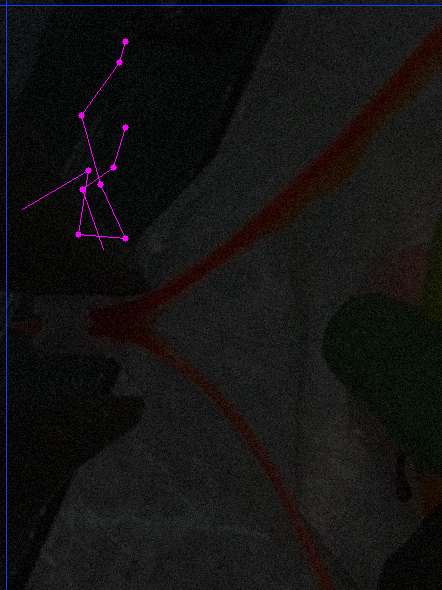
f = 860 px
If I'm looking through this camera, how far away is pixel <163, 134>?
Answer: Depth: 44.2cm.
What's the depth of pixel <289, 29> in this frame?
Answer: Around 45.6cm.
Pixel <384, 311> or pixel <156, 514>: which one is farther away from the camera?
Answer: Pixel <156, 514> is further away.
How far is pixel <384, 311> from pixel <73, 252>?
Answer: Estimated: 11.6cm.
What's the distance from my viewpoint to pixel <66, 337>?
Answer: I'd say 14.8cm.
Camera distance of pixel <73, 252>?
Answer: Maybe 11.0cm.
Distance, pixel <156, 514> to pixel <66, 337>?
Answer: I get 21.9cm.
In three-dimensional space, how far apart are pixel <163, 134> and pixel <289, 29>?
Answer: Around 8.7cm.
